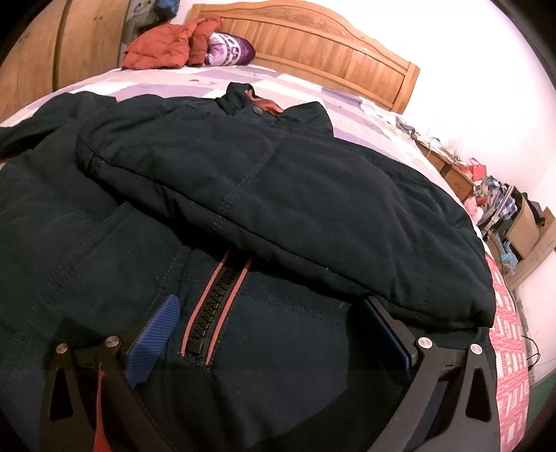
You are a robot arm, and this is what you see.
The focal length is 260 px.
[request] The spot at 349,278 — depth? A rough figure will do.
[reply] 105 millimetres.
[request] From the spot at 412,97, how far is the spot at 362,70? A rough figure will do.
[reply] 596 millimetres.
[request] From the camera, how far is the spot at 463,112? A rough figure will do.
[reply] 1680 millimetres.
